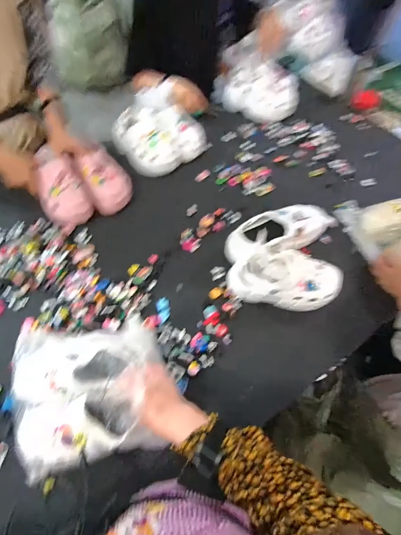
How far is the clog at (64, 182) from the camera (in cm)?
78.1
